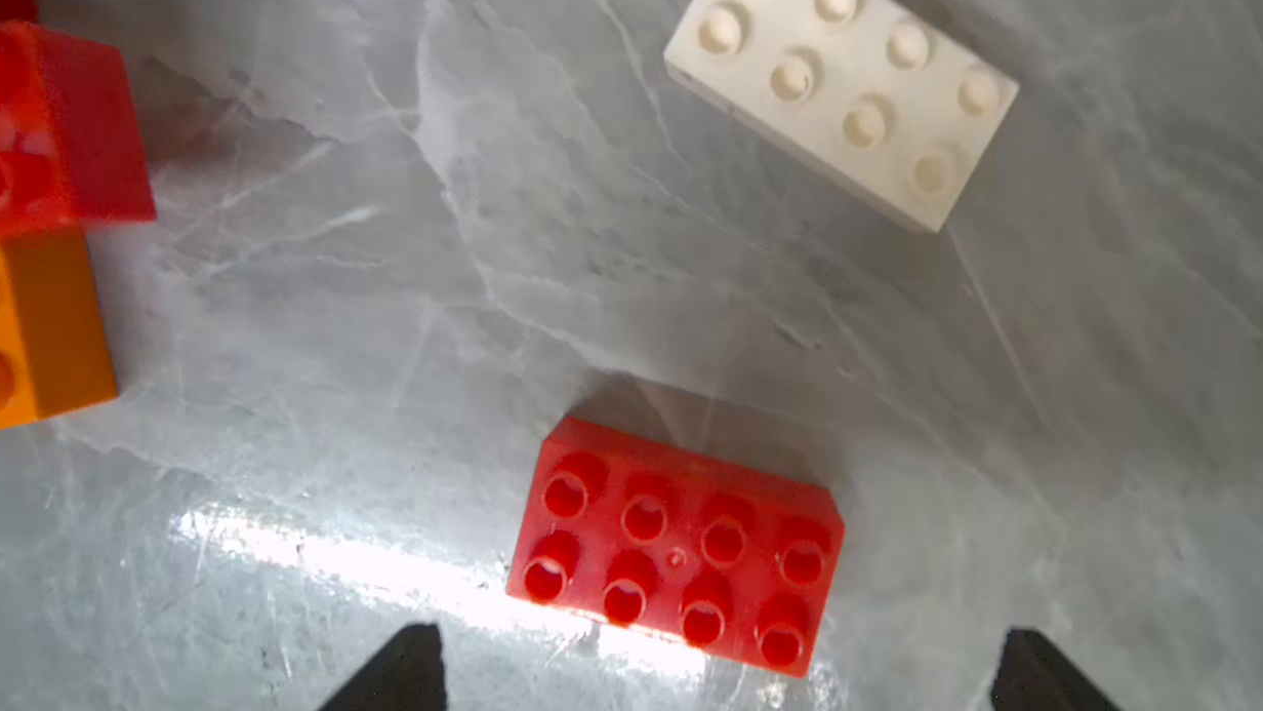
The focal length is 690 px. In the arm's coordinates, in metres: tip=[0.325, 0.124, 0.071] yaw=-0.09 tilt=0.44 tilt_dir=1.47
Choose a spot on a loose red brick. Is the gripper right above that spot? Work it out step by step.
Loose red brick: at (679, 546)
Going straight down, the gripper lands at: (725, 542)
Error right in the picture ≈ -0.009 m
Error up in the picture ≈ -0.003 m
Picture right, in the arm's axes = (cos(yaw), sin(yaw)) = (cos(-0.09), sin(-0.09)) = (0.996, -0.090)
Picture up, in the arm's axes = (-sin(yaw), cos(yaw)) = (0.090, 0.996)
Move = error right × picture right + error up × picture up = -0.009 × (0.996, -0.090) + (-0.003) × (0.090, 0.996) = (-0.009, -0.002) m
Target = tip + move = (0.325, 0.124) + (-0.009, -0.002) = (0.316, 0.122) m
Distance to move = √((-0.009)² + (-0.002)²) = 0.009 m
Lined up (within 0.02 m)? 0.009 < 0.02, so yes
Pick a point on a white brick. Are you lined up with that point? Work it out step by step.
White brick: at (841, 72)
Going straight down, the gripper lands at: (725, 542)
Error right in the picture ≈ 0.021 m
Error up in the picture ≈ 0.086 m
Picture right, in the arm's axes = (cos(yaw), sin(yaw)) = (cos(-0.09), sin(-0.09)) = (0.996, -0.090)
Picture up, in the arm's axes = (-sin(yaw), cos(yaw)) = (0.090, 0.996)
Move = error right × picture right + error up × picture up = 0.021 × (0.996, -0.090) + 0.086 × (0.090, 0.996) = (0.029, 0.084) m
Target = tip + move = (0.325, 0.124) + (0.029, 0.084) = (0.354, 0.208) m
Distance to move = √(0.029² + 0.084²) = 0.089 m
Lined up (within 0.02 m)? 0.089 ≥ 0.02, so no
